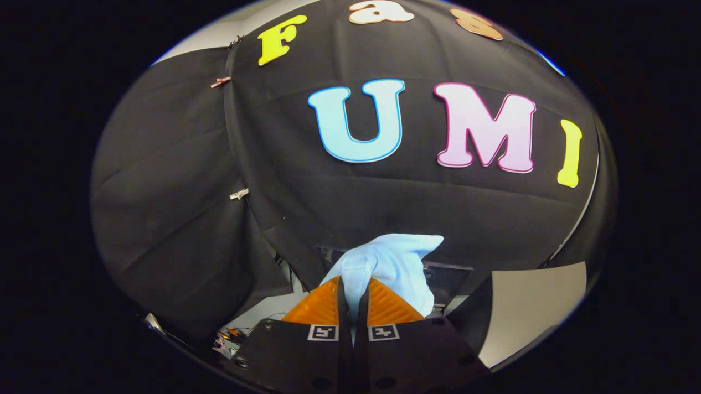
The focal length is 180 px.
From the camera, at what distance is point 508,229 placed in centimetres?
49.4

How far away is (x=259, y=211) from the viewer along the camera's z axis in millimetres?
888

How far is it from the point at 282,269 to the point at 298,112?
4.070 ft

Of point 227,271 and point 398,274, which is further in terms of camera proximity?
point 227,271

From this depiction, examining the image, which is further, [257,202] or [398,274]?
[257,202]

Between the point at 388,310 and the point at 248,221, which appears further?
the point at 248,221

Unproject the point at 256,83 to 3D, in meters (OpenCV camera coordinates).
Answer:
(-0.414, -0.577, 0.561)

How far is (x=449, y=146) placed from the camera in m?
0.473

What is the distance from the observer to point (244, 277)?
0.942 m

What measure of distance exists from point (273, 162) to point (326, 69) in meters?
0.496

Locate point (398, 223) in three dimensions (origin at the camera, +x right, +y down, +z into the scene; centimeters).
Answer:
(18.3, 11.5, 67.2)

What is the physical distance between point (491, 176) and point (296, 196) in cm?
78.2

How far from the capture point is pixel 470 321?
21.5cm

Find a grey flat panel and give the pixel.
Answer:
(531, 307)

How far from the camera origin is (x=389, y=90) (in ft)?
1.482

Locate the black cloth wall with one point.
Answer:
(179,218)

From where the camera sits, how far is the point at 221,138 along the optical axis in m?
0.676

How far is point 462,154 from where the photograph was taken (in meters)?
0.469

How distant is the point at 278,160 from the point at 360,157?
0.363 meters
